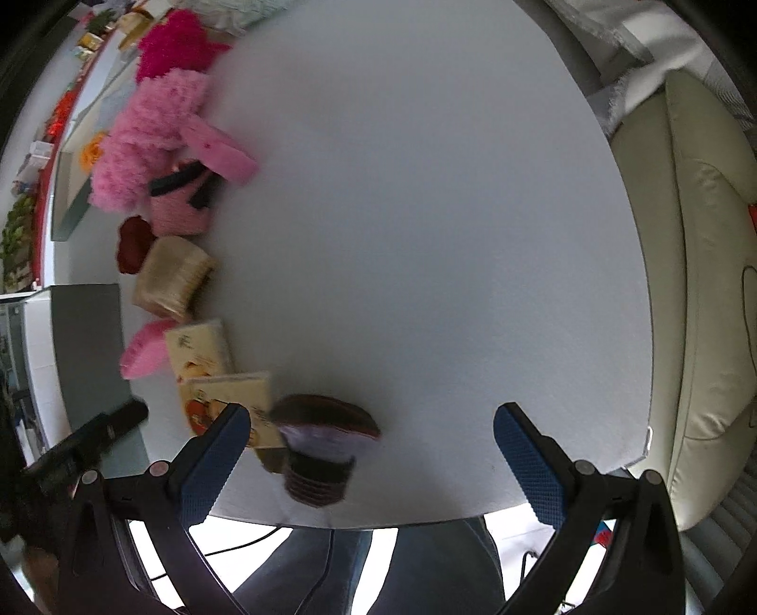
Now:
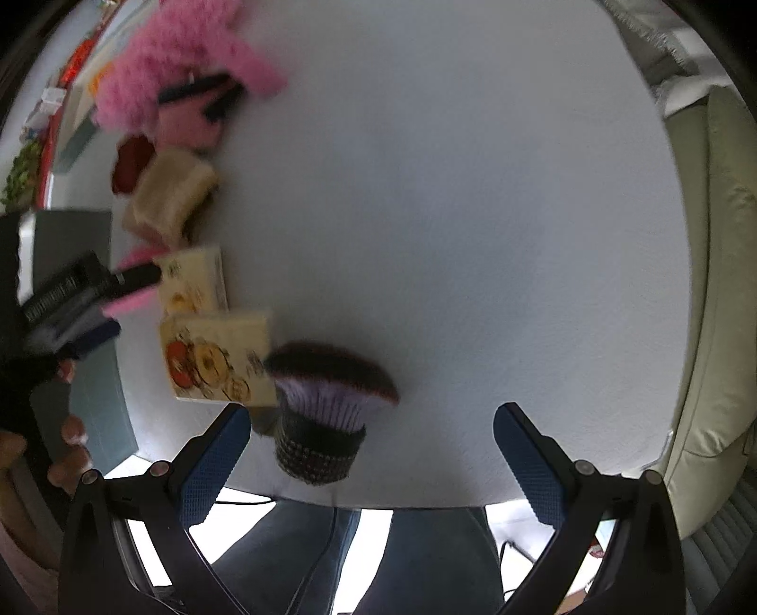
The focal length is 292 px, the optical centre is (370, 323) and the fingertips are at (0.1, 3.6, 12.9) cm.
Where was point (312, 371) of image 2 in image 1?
[305, 418]
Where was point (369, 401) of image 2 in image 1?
[355, 439]
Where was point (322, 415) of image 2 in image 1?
[318, 452]
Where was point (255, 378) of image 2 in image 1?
[262, 427]
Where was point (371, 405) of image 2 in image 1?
[357, 441]
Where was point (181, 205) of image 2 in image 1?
[183, 285]
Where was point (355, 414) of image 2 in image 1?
[344, 449]
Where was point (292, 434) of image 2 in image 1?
[295, 468]
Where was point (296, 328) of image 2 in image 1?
[291, 384]
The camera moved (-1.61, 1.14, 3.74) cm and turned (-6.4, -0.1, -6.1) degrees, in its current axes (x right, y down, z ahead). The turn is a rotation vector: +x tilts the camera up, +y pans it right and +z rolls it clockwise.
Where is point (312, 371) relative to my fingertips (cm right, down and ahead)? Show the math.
Match in image 1: (305, 418)
Lens distortion: too large to triangulate
Estimated depth ≈ 14.7 cm
Right of the camera = (x − centre x) × depth ÷ focal length = (312 − 370) × 14.7 ÷ 292 = -2.9 cm
Down from the camera = (y − centre y) × depth ÷ focal length = (371 − 323) × 14.7 ÷ 292 = 2.4 cm
Offset = (right, down, depth) − fingertips = (-2.9, 2.4, 14.7) − (0.1, 3.6, 12.9) = (-3.0, -1.2, 1.8) cm
If I closed now, would that point be between the fingertips? no
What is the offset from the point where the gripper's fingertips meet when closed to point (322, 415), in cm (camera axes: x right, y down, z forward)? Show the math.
Match in image 1: (318, 452)
Lens distortion: too large to triangulate
Estimated depth ≈ 14.6 cm
Right of the camera ≈ -2.5 cm
Down from the camera ≈ 4.8 cm
Offset = (right, down, depth) − fingertips = (-2.5, 4.8, 14.6) − (0.1, 3.6, 12.9) = (-2.6, 1.2, 1.7) cm
If I closed now, would that point be between the fingertips? maybe
